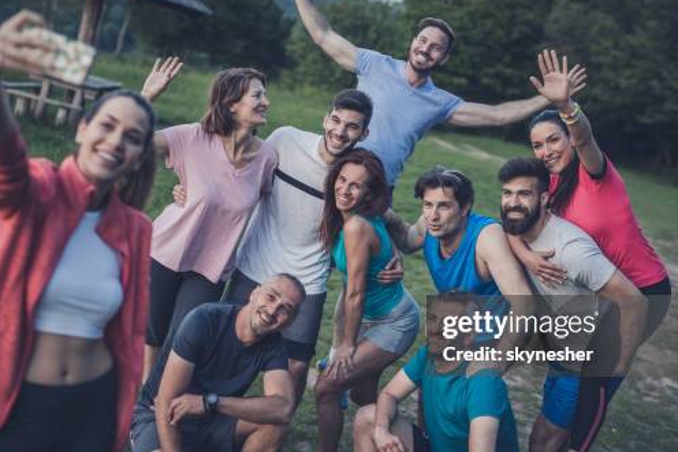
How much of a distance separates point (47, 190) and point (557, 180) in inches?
122

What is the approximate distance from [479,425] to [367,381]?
1169mm

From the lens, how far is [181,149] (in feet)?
12.8

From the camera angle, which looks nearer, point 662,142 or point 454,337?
point 454,337

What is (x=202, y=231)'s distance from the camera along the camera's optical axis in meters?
3.94

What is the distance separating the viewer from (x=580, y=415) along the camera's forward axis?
3.90m

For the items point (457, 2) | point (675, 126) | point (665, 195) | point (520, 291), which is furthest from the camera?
point (457, 2)

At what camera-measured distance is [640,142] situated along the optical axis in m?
35.3

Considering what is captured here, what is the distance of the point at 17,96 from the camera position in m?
12.2

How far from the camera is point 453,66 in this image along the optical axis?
125 feet

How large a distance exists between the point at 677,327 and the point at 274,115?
13196 millimetres

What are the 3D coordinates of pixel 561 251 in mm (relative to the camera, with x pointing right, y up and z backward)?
(1248, -146, -3721)

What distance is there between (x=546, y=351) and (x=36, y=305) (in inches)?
115

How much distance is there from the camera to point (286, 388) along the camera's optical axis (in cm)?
347

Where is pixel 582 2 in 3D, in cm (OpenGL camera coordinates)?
(1625, 1492, -4451)

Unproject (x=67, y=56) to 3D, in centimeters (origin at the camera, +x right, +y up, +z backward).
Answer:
(-76, 47, -190)

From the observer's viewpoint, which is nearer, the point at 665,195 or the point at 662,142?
the point at 665,195

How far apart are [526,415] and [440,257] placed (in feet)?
8.52

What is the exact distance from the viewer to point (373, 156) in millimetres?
3780

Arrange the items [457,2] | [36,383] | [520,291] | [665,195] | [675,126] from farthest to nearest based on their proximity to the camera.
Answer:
[457,2]
[675,126]
[665,195]
[520,291]
[36,383]

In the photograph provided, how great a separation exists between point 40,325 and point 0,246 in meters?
0.31

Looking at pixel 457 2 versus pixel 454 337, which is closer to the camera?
pixel 454 337

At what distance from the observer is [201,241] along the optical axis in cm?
396
